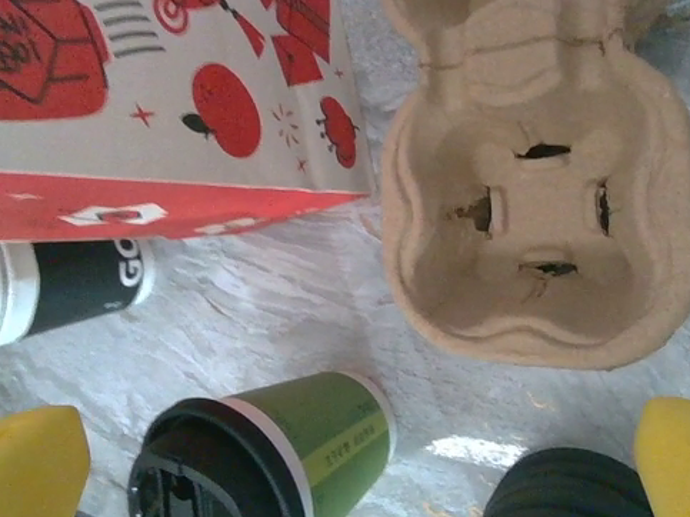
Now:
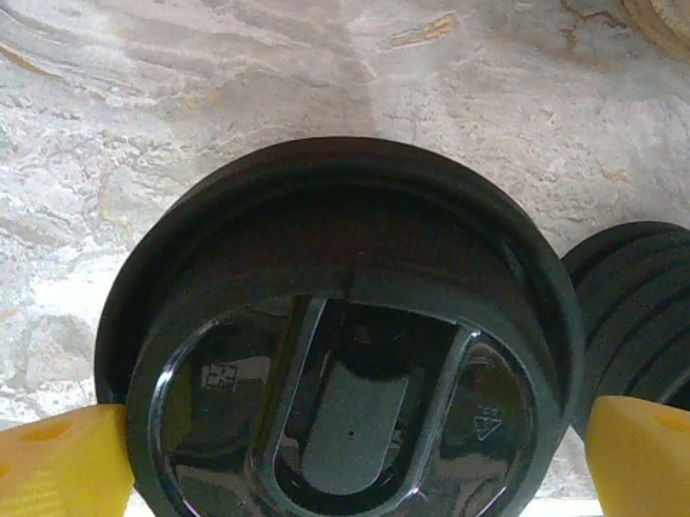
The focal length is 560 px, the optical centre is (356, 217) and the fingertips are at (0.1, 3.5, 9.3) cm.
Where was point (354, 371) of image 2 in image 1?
[177, 496]
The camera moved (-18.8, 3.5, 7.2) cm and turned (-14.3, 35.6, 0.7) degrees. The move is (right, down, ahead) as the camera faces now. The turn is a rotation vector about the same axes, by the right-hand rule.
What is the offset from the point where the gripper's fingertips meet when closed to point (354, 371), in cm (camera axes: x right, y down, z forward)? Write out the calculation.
In image 1: (177, 496)
Lens distortion: small
Corrected for the turn = (177, 496) rotated by (14.3, -35.6, -0.7) degrees = (-322, 438)
Disparity in x = -322 - 354 = -676 px
Pixels from centre = -322 - 356 = -678 px
Depth = (focal length × move right - pixels from centre × move ahead) / disparity = (560 × (-18.8) - (-678) × 7.2) / (-676) = (-10528 - (-4881.6)) / (-676) = -5646.4 / (-676) = 8.4 cm
Right of the camera = (x - centre x) × depth / focal length = (354 - 356) × 8.4 / 560 = 0.0 cm
Down from the camera = (y - centre y) × depth / focal length = (371 - 217) × 8.4 / 560 = 2.3 cm
Offset = (right, down, depth) - fingertips = (0.0, 2.3, 8.4) - (0.1, 3.5, 9.3) = (-0.1, -1.2, -0.9) cm
Would closing now pinch that exact spot? maybe
